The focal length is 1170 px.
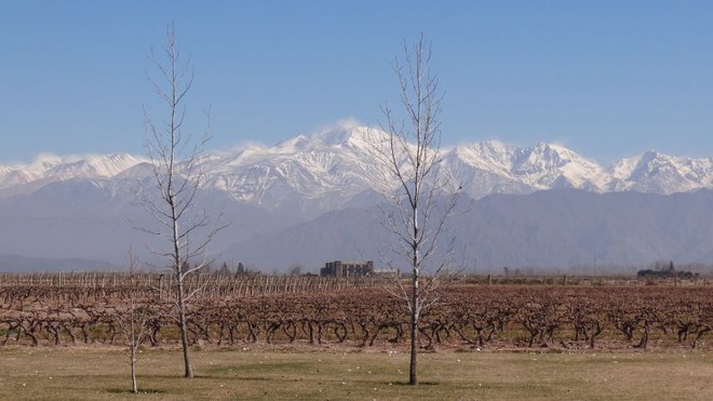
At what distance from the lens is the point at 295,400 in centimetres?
2916

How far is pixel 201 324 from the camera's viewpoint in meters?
52.6

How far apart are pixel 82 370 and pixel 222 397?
8.88 meters

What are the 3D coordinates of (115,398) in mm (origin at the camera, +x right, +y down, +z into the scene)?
(-6072, 4972, 29500)

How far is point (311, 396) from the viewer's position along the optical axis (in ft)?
98.6

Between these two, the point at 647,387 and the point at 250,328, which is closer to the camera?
the point at 647,387

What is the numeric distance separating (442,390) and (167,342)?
22.5 metres

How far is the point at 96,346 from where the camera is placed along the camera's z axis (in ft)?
158

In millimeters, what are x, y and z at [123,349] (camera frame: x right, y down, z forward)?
(-9185, 5882, 46281)

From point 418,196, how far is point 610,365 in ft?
33.4

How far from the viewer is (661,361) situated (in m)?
39.2

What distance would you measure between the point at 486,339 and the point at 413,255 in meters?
19.3

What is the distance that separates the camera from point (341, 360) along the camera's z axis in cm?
4019

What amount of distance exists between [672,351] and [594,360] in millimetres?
6021

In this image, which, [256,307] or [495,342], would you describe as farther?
[256,307]

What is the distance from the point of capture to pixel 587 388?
3156 cm

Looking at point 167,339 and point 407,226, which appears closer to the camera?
point 407,226

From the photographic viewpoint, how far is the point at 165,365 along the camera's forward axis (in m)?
38.7

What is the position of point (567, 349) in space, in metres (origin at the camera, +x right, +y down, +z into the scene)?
(8.29, 5.85, 46.06)

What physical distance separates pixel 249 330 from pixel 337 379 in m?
19.1

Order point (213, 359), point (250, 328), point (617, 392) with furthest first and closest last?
1. point (250, 328)
2. point (213, 359)
3. point (617, 392)

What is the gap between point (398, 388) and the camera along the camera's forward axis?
3172cm

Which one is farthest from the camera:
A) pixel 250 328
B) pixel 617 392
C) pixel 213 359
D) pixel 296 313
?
pixel 296 313
